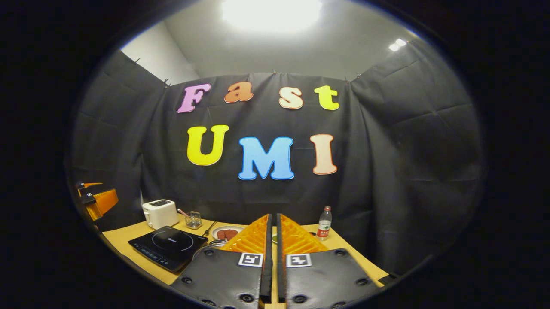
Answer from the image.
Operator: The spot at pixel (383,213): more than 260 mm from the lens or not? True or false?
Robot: True.
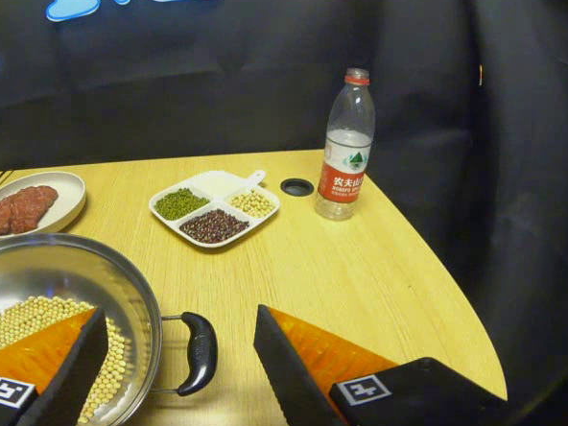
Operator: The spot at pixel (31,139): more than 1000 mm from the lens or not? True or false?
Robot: False.
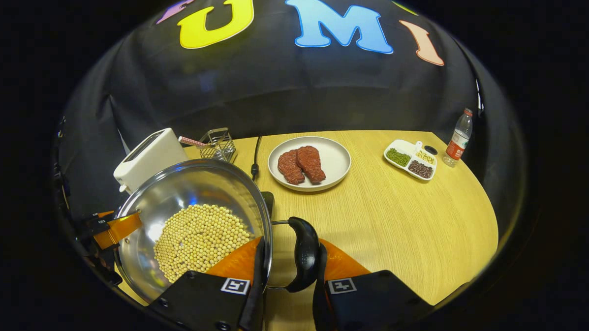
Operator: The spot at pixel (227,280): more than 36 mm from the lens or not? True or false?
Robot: True.
